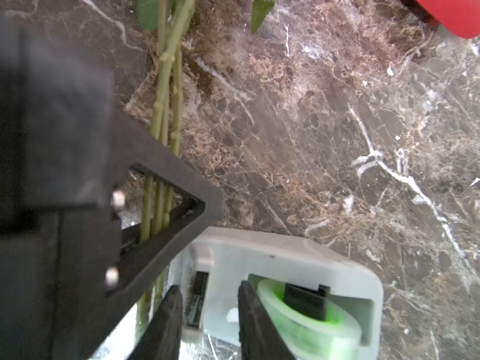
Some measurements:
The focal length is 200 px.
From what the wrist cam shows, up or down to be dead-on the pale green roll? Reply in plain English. In my own camera frame, to point at the pale green roll I have to go down.
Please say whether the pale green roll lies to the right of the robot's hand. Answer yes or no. Yes.
